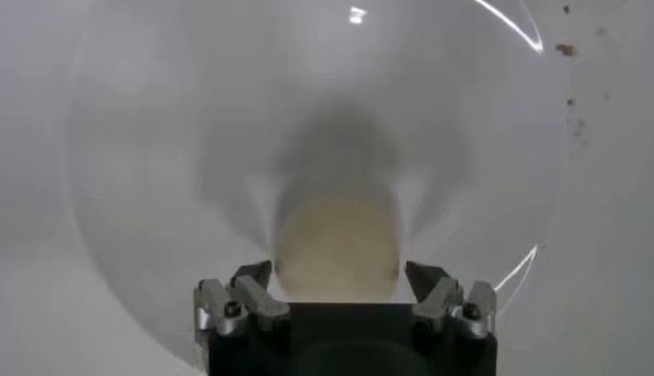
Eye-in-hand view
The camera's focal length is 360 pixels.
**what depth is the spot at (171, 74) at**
0.229 meters

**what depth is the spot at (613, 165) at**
0.274 meters

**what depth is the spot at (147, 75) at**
0.225 meters

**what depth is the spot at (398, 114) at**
0.251 meters

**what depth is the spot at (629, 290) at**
0.281 meters

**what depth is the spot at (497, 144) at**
0.259 meters

